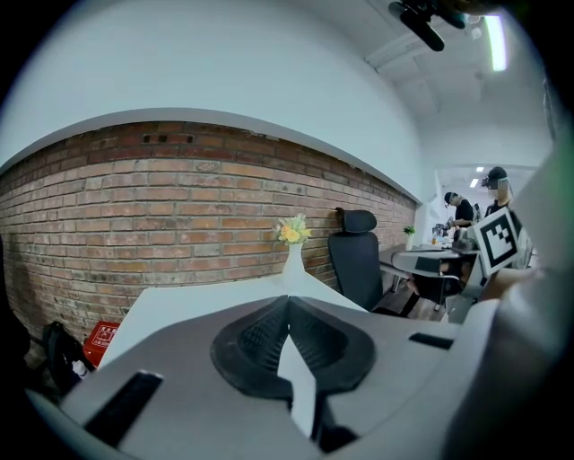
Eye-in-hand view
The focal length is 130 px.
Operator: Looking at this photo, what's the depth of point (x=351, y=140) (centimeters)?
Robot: 65.8 cm.
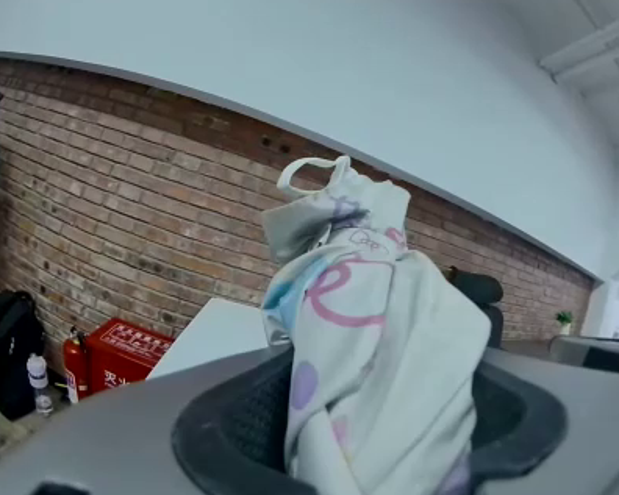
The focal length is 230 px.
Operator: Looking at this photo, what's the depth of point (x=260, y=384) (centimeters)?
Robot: 8.1 cm.
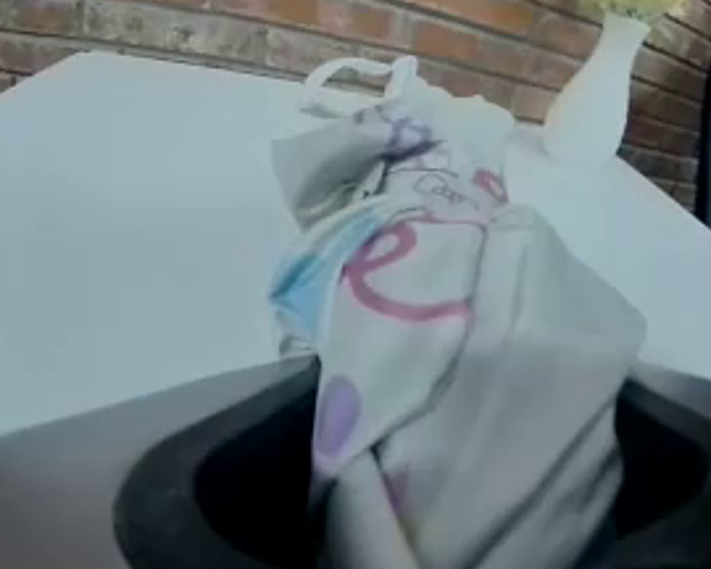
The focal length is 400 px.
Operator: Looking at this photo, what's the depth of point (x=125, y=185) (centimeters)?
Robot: 27.7 cm.
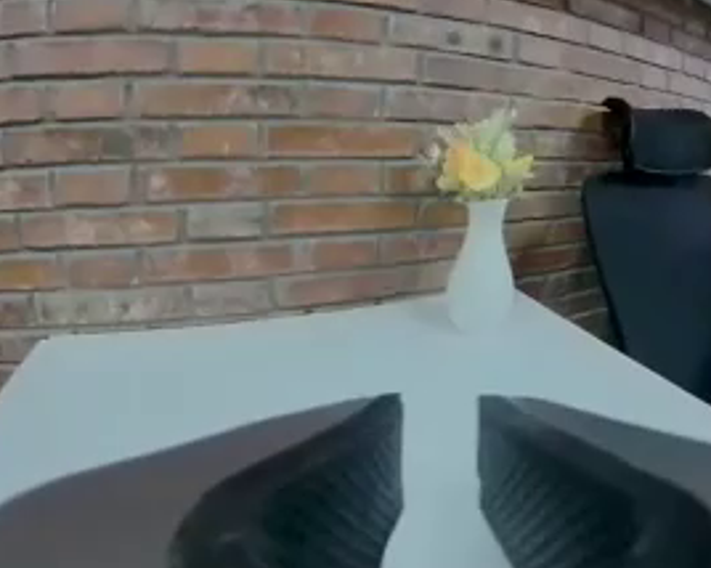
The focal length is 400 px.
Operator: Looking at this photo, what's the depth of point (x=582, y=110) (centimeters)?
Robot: 66.7 cm.
